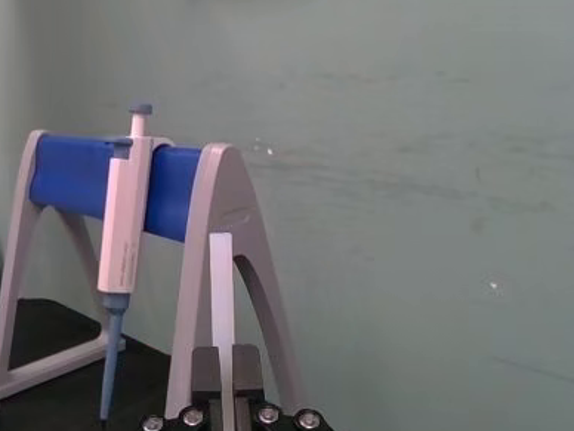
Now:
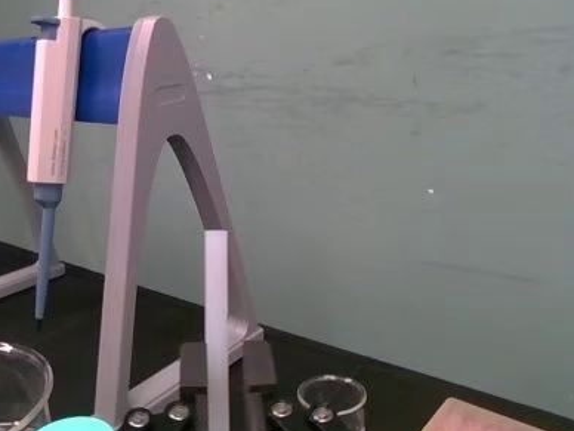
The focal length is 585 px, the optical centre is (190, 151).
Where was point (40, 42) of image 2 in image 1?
[114, 160]
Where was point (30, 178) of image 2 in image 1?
[100, 286]
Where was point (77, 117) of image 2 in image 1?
[146, 229]
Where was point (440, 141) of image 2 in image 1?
[503, 236]
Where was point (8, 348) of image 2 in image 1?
out of view
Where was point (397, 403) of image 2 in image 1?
out of view
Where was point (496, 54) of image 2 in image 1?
[563, 155]
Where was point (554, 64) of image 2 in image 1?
out of view
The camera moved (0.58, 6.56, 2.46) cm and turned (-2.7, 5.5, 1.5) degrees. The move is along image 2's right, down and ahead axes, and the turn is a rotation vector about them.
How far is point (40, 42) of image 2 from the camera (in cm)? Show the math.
Match in image 1: (114, 160)
Lens distortion: small
With the camera's turn undone = (114, 160) rotated by (2.7, -5.5, -1.5) degrees = (56, 135)
Parallax in y = 135 - 42 = 93 px
Pixels from centre = 135 - 151 = -16 px
Depth = (focal length * move down - pixels from centre * move ahead) / parallax = (585 * 6.56 - (-16) * 2.46) / 93 = (3837.6 - (-39.36)) / 93 = 3876.96 / 93 = 41.7 cm
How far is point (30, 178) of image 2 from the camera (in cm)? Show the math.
Match in image 1: (100, 286)
Lens distortion: small
With the camera's turn undone = (100, 286) rotated by (2.7, -5.5, -1.5) degrees = (46, 263)
Parallax in y = 263 - 178 = 85 px
Pixels from centre = 263 - 151 = 112 px
Depth = (focal length * move down - pixels from centre * move ahead) / parallax = (585 * 6.56 - 112 * 2.46) / 85 = (3837.6 - 275.52) / 85 = 3562.08 / 85 = 41.9 cm
